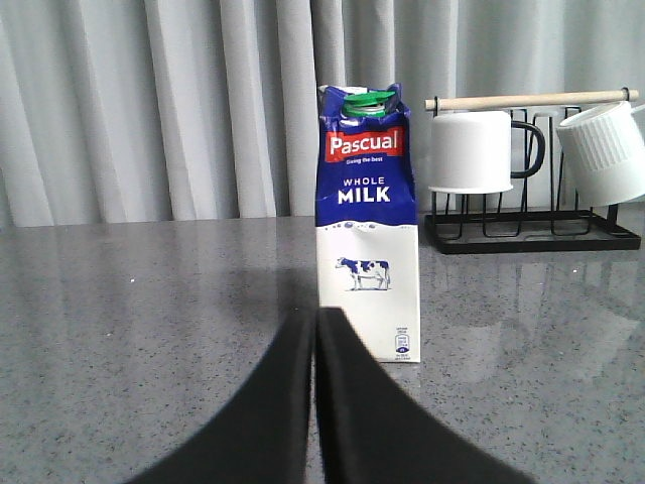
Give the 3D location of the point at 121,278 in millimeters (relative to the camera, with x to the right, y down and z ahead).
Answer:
(-228, 67, 561)

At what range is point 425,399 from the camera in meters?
0.323

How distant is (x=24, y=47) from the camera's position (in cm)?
74.7

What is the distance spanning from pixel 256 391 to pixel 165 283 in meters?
0.488

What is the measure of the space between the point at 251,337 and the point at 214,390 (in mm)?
74

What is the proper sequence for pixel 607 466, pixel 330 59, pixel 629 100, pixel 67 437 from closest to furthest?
pixel 607 466, pixel 67 437, pixel 629 100, pixel 330 59

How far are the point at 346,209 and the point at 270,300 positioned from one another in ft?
0.587

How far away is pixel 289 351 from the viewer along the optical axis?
0.309 ft

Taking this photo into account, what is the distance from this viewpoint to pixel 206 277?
551 mm

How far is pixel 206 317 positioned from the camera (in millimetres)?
454

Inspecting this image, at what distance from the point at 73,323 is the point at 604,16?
0.793m

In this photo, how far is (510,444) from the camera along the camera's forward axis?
0.924 feet

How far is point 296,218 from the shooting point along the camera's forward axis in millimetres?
779

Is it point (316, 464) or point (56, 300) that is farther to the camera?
point (56, 300)

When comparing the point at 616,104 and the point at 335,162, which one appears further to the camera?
the point at 616,104

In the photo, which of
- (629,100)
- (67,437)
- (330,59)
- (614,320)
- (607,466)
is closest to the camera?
(607,466)

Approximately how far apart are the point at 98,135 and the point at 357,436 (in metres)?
0.789

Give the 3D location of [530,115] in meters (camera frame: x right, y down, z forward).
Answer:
(0.257, -0.129, 0.616)

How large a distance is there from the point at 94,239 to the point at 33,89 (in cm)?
25.8

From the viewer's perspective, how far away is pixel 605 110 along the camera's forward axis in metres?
0.539

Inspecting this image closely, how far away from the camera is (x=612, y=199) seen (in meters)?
0.542

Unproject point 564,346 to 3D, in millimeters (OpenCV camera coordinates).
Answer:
(184, 97, 380)
